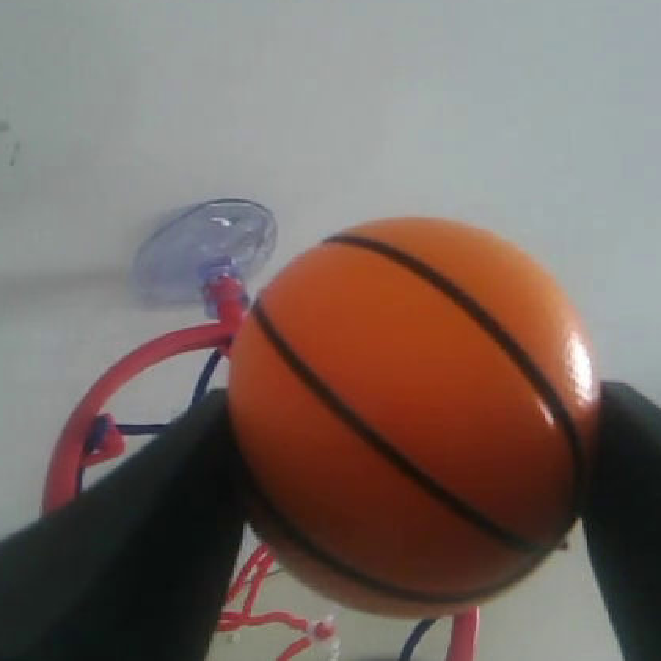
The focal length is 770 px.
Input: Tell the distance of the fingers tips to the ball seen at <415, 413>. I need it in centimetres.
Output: 2.4 cm
